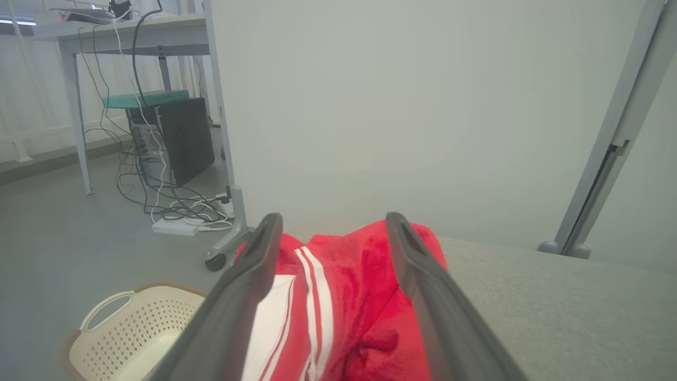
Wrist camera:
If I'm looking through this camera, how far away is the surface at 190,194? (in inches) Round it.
58

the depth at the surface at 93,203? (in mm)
1333

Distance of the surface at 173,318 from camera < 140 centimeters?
yes

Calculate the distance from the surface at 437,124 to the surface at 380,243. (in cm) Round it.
51

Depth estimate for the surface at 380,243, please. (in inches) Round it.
8

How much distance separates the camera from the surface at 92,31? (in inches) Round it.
34

